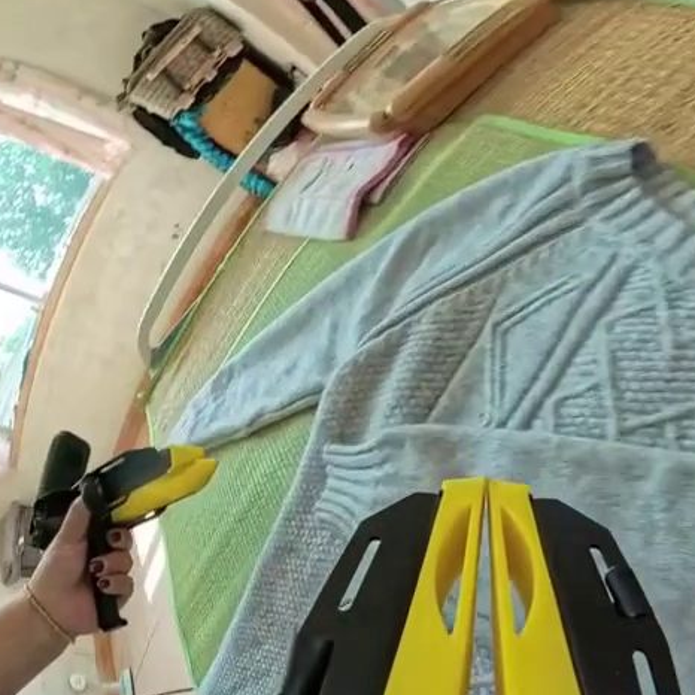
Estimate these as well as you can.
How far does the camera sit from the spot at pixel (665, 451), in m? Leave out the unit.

0.171

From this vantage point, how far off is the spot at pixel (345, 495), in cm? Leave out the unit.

33.3

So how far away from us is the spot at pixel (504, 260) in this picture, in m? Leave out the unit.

0.326

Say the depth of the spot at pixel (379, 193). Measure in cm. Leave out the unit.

55.4

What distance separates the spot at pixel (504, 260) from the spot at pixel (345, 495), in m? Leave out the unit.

0.230

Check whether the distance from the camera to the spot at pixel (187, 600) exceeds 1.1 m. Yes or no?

No

